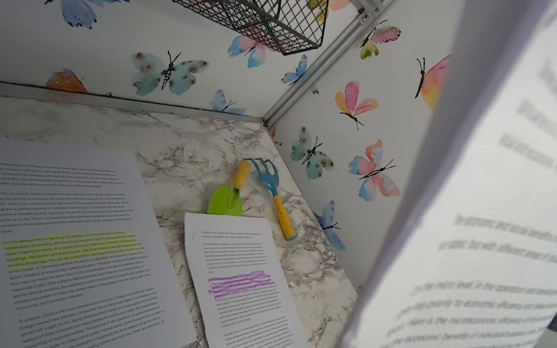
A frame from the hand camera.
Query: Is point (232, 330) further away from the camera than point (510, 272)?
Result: yes
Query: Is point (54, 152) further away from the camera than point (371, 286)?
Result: yes
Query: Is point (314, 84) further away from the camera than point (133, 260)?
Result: yes
